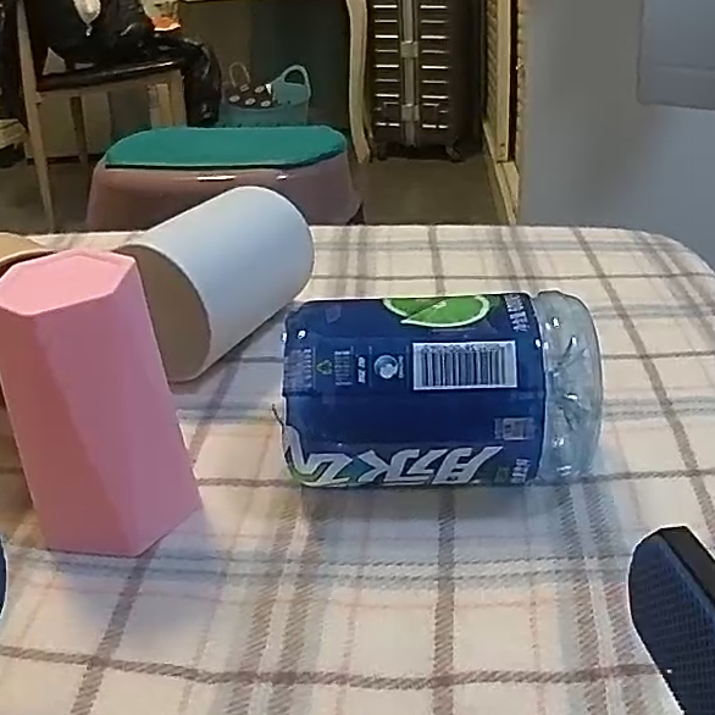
Ignore everything else; how wide is the blue plastic bottle located at column 466, row 389, in centimeters? -> ~6.8 cm
What's your best estimate of how long the blue plastic bottle located at column 466, row 389 is, in centimeters? -> ~10.8 cm
The blue plastic bottle located at column 466, row 389 is how far from the camera, in centimeters? -> ~24.7 cm
